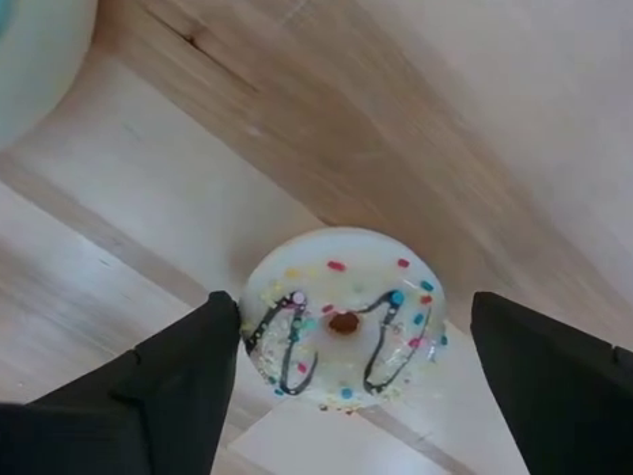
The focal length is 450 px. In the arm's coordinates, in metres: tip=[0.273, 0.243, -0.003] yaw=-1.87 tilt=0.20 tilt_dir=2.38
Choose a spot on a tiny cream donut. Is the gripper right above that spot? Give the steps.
Tiny cream donut: at (345, 335)
Where the gripper would land: (359, 309)
Gap right in the image ≈ -0.002 m
Gap up in the image ≈ -0.003 m
Image right, in the arm's axes = (cos(yaw), sin(yaw)) = (cos(-1.87), sin(-1.87)) = (-0.295, -0.956)
Image up, in the arm's axes = (-sin(yaw), cos(yaw)) = (0.956, -0.295)
Move = gap right × image right + gap up × image up = -0.002 × (-0.295, -0.956) + (-0.003) × (0.956, -0.295) = (-0.002, 0.003) m
New position = tip + move = (0.273, 0.243) + (-0.002, 0.003) = (0.271, 0.246) m
Length of the move = √((-0.002)² + 0.003²) = 0.004 m
Lined up (within 0.02 m)? 0.004 < 0.02, so yes
